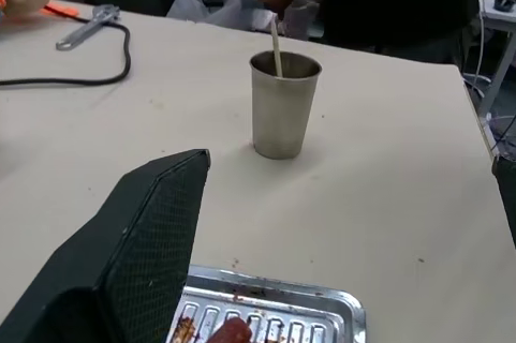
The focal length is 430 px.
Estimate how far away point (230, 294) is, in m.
0.248
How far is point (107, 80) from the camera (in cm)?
47.1
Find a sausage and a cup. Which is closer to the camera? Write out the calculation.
Sausage: pixel (230, 342), depth ≈ 21.6 cm
Cup: pixel (282, 101), depth ≈ 37.2 cm
Comparison: 21.6 < 37.2
Closer to the camera: sausage
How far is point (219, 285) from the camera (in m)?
0.252
